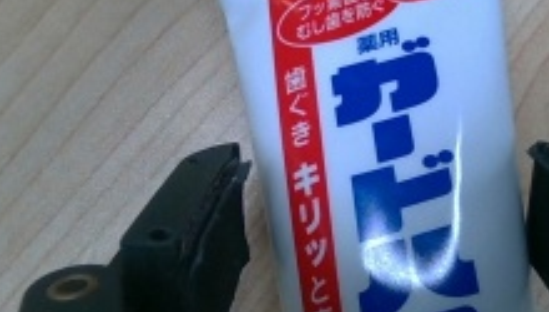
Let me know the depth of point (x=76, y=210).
12.6 cm
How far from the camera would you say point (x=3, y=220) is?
12.8 cm
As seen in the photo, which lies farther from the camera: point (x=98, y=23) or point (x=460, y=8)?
Point (x=98, y=23)
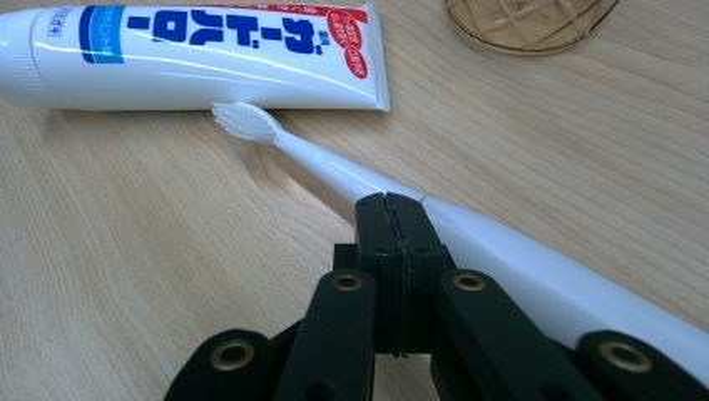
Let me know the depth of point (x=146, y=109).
14.9 cm
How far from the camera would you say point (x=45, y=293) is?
12.5 cm
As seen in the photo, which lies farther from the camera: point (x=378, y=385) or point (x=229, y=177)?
Point (x=229, y=177)
